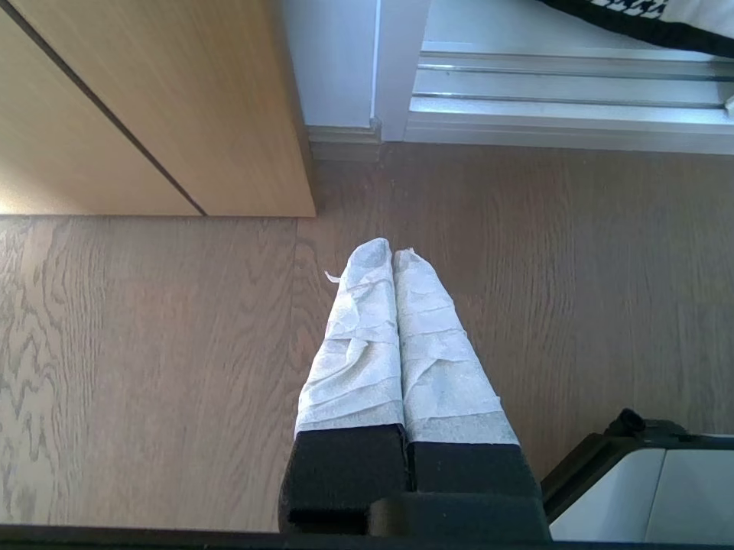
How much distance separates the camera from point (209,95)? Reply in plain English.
40.8 centimetres.

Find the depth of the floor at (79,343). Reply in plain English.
The floor at (79,343) sits about 69.4 centimetres away.

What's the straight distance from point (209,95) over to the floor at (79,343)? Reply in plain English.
That's roughly 47.3 centimetres.

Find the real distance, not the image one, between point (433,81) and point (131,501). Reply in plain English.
My estimate is 72.3 centimetres.

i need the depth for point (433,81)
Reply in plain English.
I'd estimate 72.4 centimetres.

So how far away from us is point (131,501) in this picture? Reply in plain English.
Depth: 65.7 centimetres.

